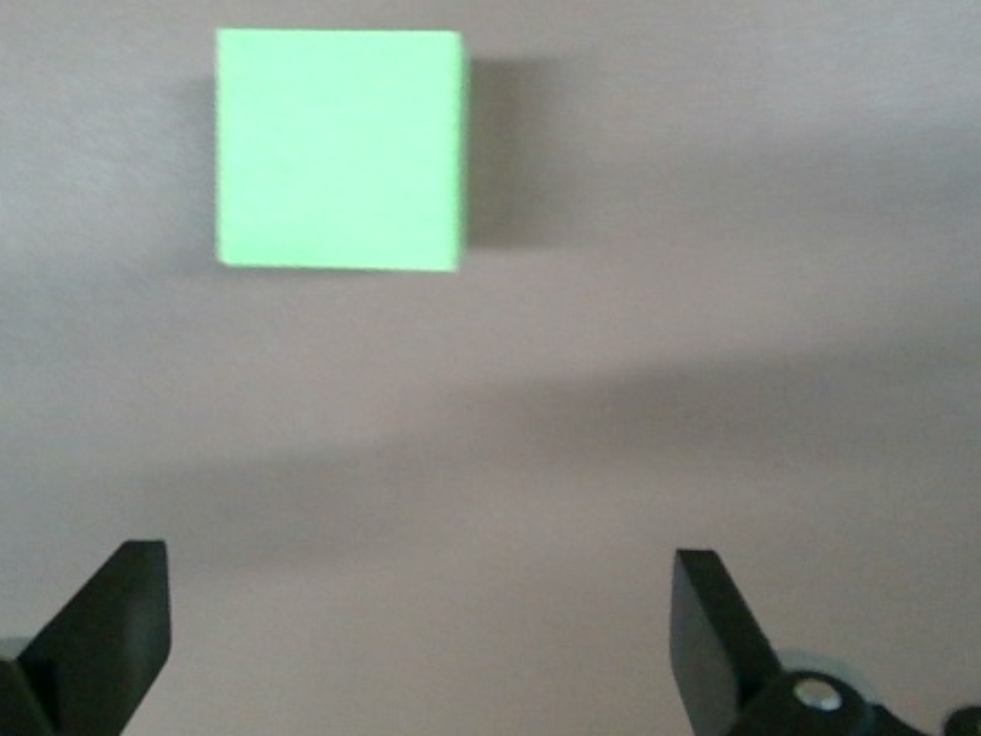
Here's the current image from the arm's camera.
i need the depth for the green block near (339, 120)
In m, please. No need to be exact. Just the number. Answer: 0.22
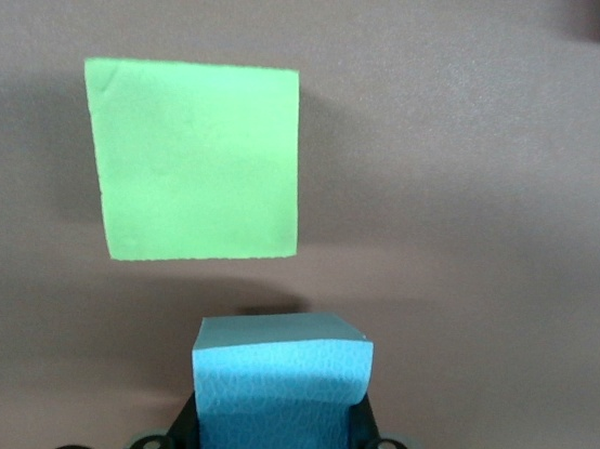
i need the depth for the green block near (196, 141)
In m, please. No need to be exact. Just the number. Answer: 0.12
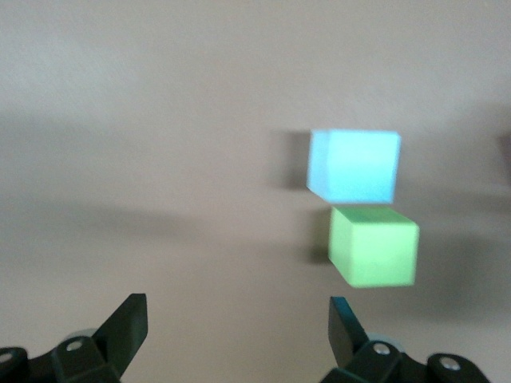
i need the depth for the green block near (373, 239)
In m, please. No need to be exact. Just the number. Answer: 0.27
